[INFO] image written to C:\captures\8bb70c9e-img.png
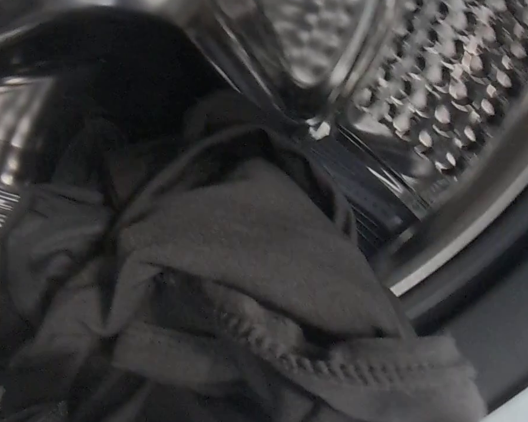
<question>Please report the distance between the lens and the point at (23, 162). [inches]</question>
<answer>9.0</answer>
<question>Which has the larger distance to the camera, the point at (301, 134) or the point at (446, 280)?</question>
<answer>point at (301, 134)</answer>
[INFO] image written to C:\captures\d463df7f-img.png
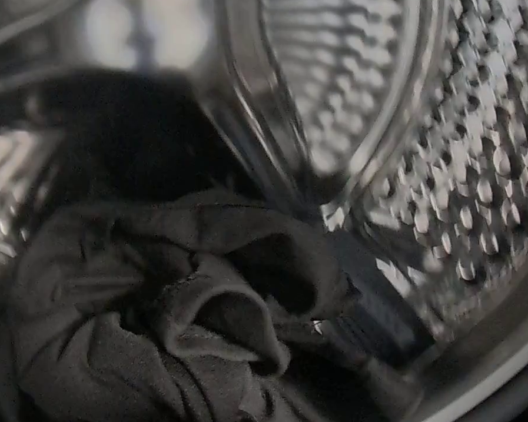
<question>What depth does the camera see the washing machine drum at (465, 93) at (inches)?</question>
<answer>9.8</answer>
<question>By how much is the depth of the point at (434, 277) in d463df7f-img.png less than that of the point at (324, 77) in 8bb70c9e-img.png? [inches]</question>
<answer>3.2</answer>
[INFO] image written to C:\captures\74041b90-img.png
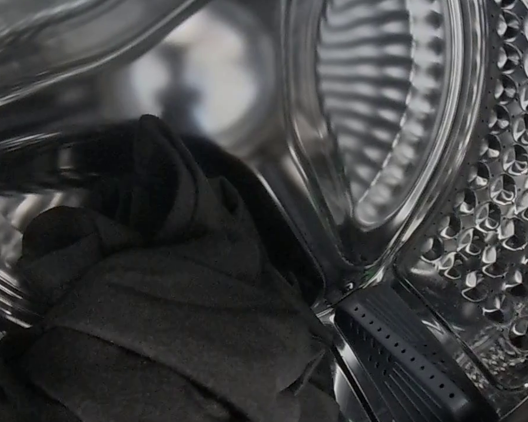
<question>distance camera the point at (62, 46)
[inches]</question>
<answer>5.3</answer>
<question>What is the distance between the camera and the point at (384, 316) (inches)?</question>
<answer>9.9</answer>
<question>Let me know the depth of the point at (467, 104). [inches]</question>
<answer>10.3</answer>
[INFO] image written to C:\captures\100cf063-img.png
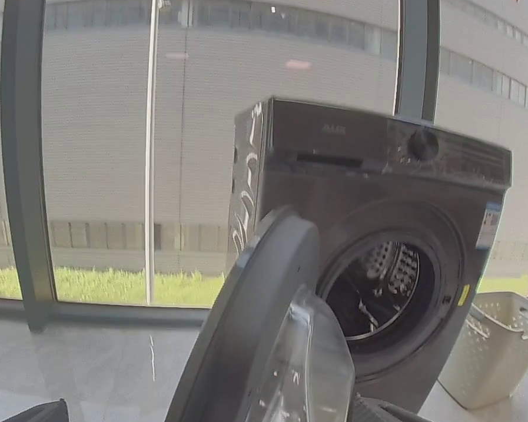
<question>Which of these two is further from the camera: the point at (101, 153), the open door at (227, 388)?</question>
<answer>point at (101, 153)</answer>
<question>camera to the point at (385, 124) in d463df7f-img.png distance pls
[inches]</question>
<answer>12.3</answer>
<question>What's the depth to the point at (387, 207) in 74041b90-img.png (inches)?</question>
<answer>11.8</answer>
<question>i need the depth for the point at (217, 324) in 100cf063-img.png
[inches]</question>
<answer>7.4</answer>
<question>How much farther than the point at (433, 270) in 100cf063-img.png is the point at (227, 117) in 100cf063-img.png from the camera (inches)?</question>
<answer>17.5</answer>
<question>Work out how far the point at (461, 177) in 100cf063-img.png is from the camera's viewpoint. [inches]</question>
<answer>22.9</answer>
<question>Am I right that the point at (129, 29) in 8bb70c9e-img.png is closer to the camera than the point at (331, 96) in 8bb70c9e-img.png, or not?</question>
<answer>yes</answer>
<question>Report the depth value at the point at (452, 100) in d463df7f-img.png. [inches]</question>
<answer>10.3</answer>
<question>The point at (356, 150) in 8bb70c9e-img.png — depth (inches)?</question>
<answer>12.7</answer>
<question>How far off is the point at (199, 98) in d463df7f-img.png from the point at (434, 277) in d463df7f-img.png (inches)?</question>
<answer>9.2</answer>
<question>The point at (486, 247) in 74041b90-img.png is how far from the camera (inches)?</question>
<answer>9.4</answer>
